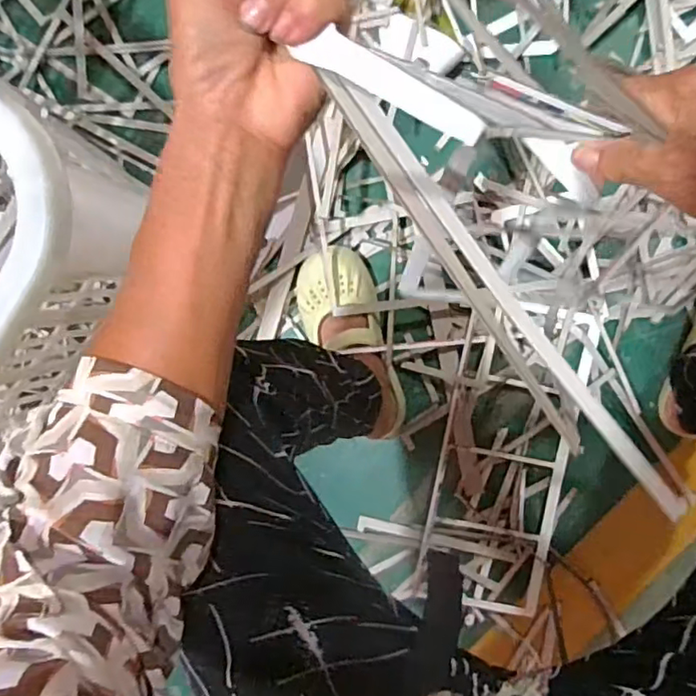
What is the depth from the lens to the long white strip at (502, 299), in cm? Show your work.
Edges: (324, 70), (672, 520)
Real size across the view ≈ 28.4 cm
Size in the image = √((672 - 324)² + (520 - 70)²) = 569 px
Focal length ≈ 590 px
Distance from the camera = focal length · real size / size in the image = 590 · 28.4 / 569 = 29.4 cm
